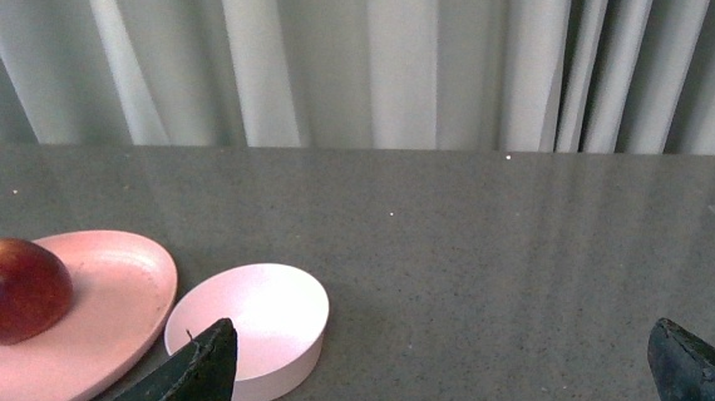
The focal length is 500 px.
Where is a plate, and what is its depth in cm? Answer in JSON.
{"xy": [112, 302], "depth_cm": 45.3}
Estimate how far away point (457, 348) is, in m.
0.41
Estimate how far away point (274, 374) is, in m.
0.34
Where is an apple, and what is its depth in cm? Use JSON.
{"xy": [29, 288], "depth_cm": 39.9}
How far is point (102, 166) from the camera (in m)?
0.69
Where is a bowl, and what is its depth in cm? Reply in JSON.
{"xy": [252, 330], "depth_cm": 42.2}
